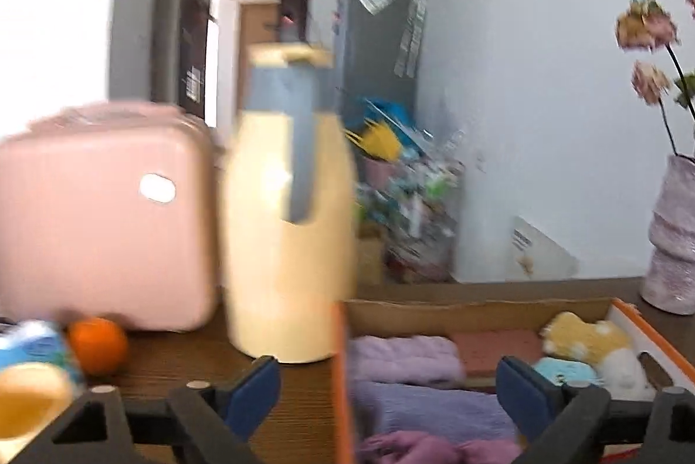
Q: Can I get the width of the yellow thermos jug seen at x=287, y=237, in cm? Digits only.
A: 13.2
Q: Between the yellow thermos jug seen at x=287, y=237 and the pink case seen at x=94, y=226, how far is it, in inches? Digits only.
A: 8.4
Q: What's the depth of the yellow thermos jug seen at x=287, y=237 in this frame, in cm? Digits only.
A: 38.8
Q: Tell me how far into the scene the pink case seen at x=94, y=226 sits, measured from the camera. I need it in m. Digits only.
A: 0.378
